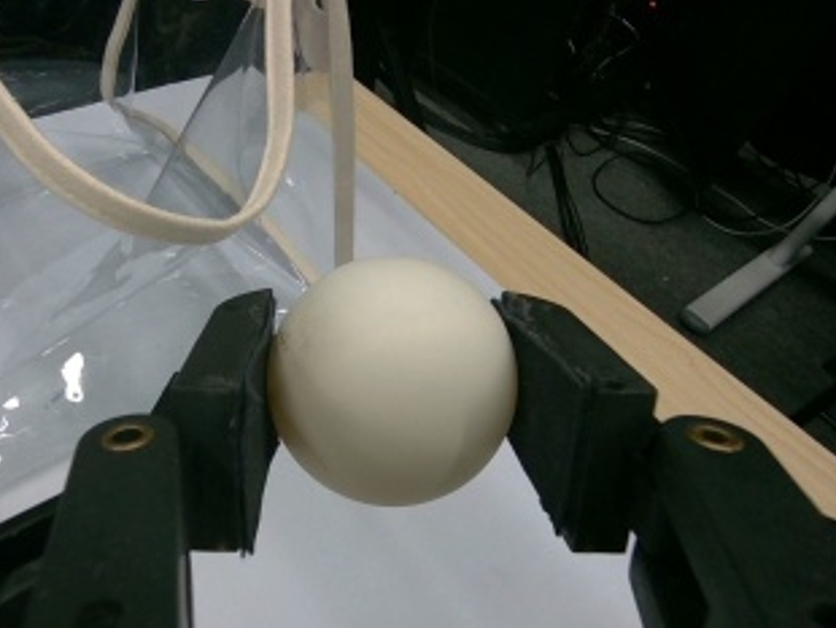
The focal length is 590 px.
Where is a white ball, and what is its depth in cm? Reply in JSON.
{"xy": [392, 386], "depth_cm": 8.2}
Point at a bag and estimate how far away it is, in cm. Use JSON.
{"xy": [144, 82], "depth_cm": 39.5}
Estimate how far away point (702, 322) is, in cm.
123.1
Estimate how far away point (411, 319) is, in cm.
8.5
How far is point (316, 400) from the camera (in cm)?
8.4
